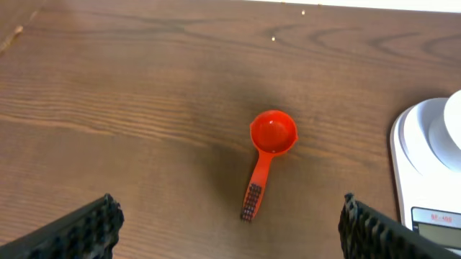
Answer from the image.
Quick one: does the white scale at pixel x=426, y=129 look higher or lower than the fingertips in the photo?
higher
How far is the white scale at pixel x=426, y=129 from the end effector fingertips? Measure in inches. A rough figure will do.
about 13 inches
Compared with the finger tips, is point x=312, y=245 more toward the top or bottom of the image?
bottom
